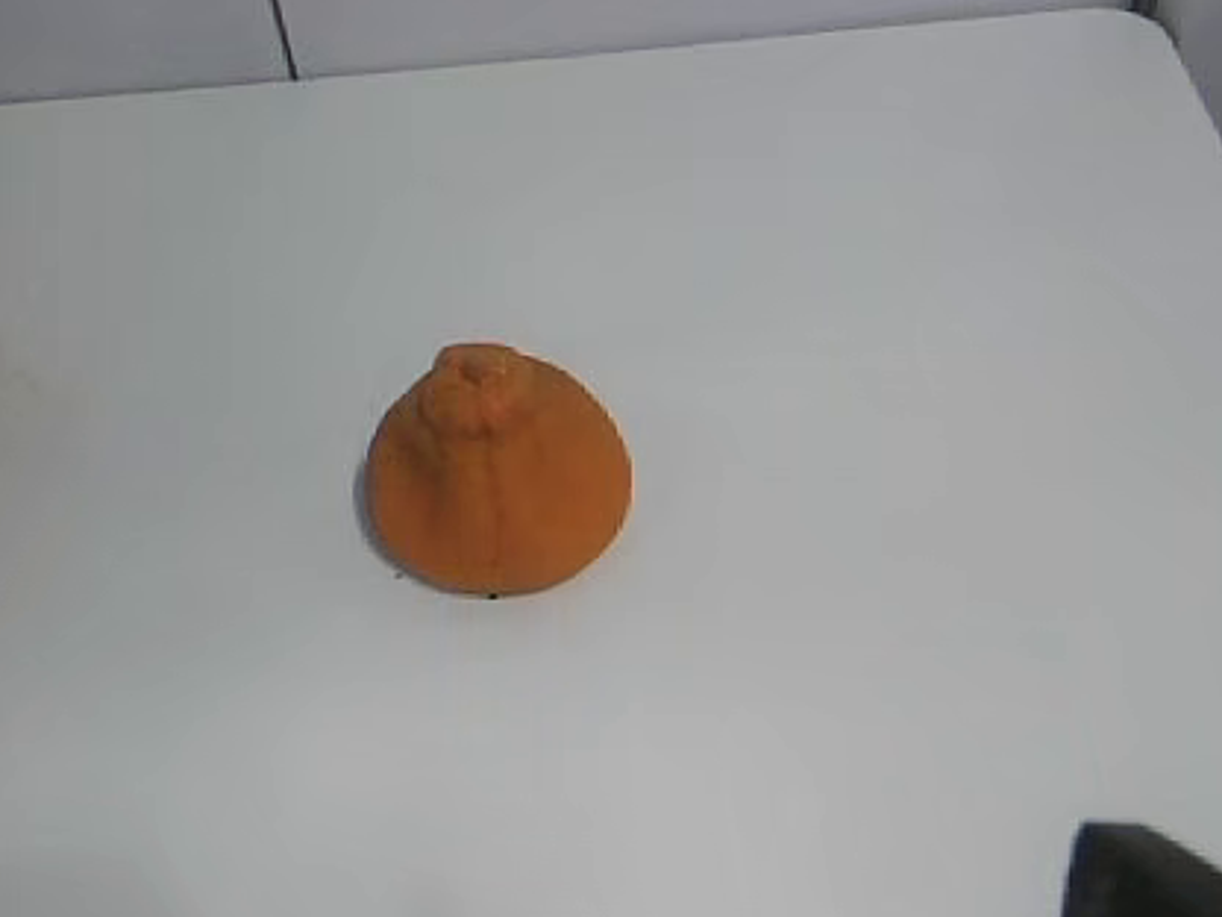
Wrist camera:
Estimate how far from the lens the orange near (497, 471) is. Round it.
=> 20 inches.
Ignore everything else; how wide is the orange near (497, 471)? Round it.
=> 4 inches.
